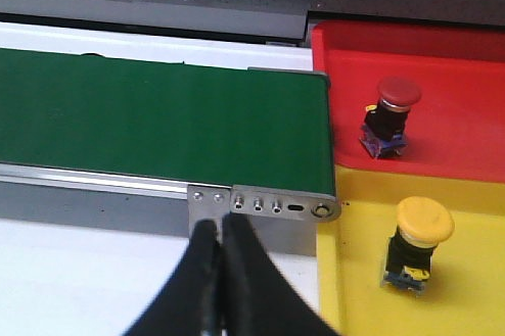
Which side of the gripper, from the camera's view, would a correct description put the red button @ x=400, y=91 on, left or right? right
Moving the yellow tray @ x=477, y=321 the greatest distance sideways to touch a side border, which border, right or left, would it touch? left
